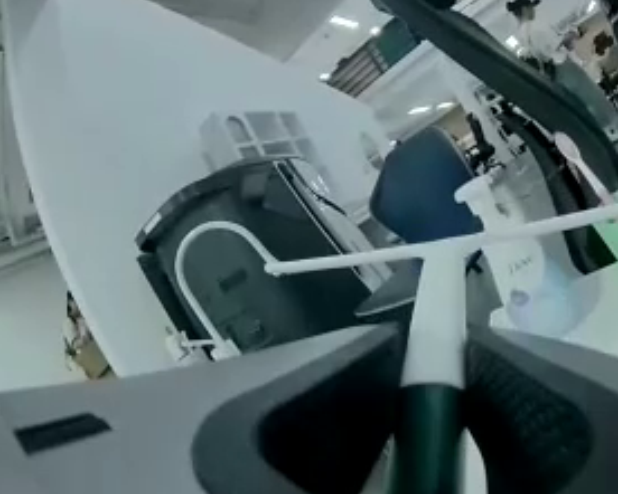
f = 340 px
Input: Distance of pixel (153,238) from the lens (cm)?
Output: I'd say 123.6 centimetres.
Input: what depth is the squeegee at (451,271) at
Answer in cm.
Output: Roughly 12.7 centimetres from the viewpoint.
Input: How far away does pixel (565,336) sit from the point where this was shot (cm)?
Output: 24.3 centimetres, roughly.
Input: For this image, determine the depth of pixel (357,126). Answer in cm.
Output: Roughly 399.2 centimetres.
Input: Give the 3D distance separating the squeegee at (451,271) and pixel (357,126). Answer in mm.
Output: Looks like 4167 millimetres.
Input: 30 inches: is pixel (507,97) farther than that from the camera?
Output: no
